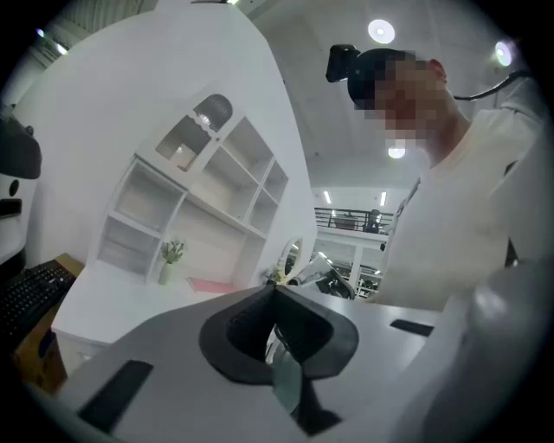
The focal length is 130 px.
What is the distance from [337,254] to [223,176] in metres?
4.278

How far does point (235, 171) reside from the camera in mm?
853

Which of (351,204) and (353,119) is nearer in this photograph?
(353,119)

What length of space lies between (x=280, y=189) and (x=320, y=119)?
14.036 ft

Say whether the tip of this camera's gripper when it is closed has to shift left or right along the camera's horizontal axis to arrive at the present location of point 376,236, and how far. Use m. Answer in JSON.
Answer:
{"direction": "right", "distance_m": 3.031}

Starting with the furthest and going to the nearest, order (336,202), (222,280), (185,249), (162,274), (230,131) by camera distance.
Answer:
1. (336,202)
2. (222,280)
3. (185,249)
4. (230,131)
5. (162,274)

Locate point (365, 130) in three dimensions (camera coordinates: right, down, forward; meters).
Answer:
(3.024, -3.064, 3.238)

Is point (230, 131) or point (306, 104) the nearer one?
point (230, 131)

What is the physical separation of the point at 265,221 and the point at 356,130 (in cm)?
476.4

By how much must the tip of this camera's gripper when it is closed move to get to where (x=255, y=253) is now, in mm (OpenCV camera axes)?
(-154, 199, 941)

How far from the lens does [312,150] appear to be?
4752mm

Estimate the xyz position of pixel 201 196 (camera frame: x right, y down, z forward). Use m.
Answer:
(-0.367, -0.134, 0.610)

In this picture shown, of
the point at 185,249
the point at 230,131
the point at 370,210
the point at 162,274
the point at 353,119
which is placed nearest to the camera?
the point at 162,274

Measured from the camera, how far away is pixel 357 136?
351.5cm

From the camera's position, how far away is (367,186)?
4177mm

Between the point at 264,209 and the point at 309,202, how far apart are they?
1314 millimetres

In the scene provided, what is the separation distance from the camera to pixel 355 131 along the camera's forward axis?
3.457 meters

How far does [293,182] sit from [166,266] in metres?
1.650

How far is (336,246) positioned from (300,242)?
2.684 m

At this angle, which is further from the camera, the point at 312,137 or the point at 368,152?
the point at 312,137

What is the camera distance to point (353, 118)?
3.134 m

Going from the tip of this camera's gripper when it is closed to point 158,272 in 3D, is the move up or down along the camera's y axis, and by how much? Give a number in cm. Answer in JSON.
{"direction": "down", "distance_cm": 25.0}

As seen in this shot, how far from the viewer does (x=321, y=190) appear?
17.395ft

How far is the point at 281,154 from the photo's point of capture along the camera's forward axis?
4.903ft

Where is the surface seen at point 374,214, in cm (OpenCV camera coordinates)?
(335.8, -30.4, 373.6)

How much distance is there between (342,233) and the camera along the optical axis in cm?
387.0

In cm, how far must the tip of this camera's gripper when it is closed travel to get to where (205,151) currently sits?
72.0
